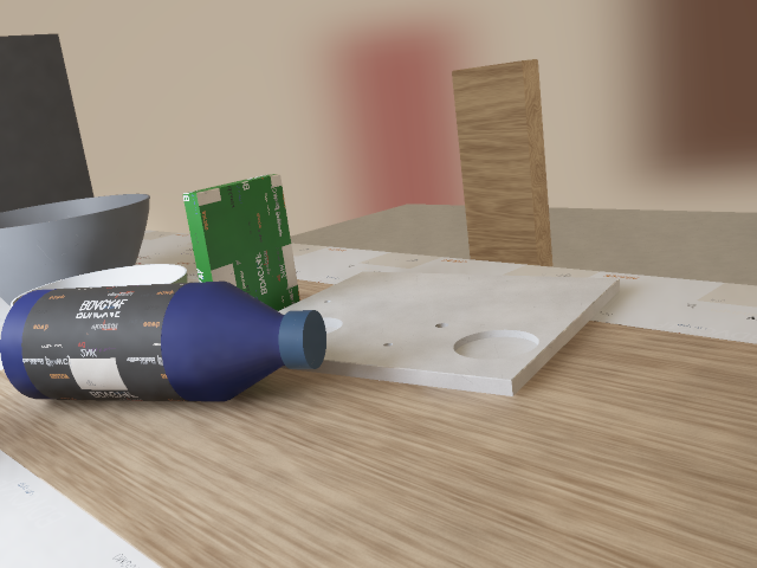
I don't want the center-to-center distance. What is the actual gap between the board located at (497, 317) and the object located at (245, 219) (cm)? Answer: 1.5
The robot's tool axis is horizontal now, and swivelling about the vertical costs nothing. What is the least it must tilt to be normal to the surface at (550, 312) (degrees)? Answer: 90
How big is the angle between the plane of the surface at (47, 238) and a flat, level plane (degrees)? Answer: 72
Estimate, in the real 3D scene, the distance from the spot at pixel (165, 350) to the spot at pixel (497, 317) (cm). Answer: 19.6
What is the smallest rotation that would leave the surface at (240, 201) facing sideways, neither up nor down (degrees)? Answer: 0
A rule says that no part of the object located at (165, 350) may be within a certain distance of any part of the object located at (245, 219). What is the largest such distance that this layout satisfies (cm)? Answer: 6.8
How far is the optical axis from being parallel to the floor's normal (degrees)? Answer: 76
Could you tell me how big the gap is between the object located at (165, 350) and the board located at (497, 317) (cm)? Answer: 1.7
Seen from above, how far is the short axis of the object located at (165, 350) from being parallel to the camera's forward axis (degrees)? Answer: 18
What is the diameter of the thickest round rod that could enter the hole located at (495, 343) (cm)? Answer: 4.6
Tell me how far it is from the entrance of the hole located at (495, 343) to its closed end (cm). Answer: 0.4
